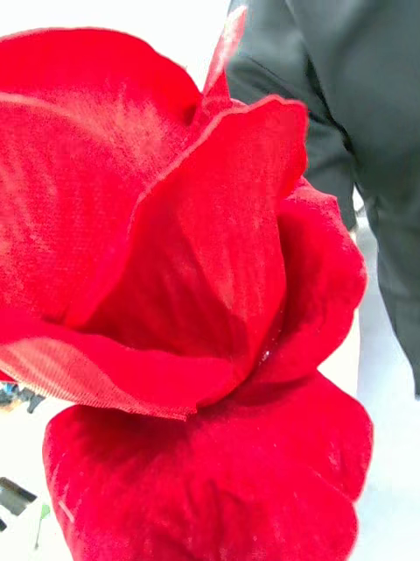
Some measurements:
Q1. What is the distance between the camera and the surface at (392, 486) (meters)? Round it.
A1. 1.13

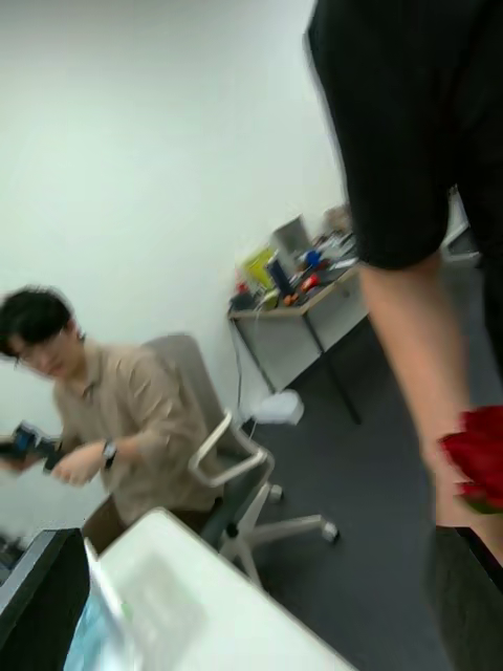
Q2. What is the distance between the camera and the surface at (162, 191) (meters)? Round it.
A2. 2.33

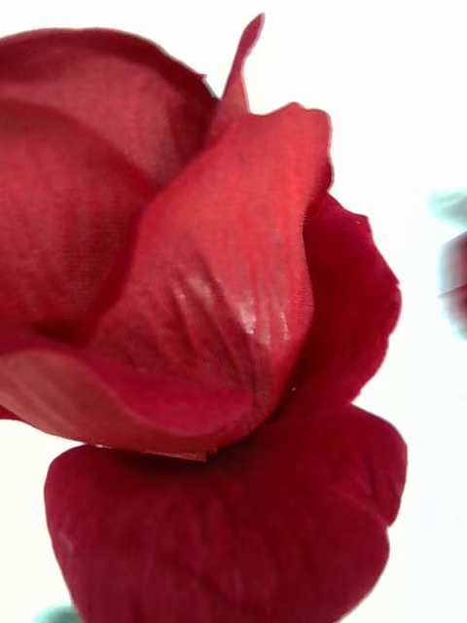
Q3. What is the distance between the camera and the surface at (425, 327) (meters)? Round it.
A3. 0.29

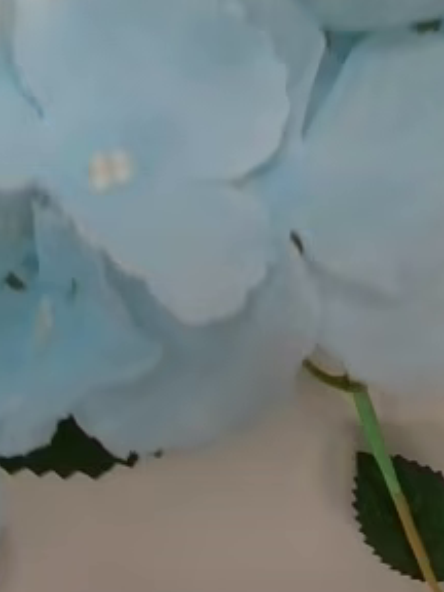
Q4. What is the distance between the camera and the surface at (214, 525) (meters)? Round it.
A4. 0.21

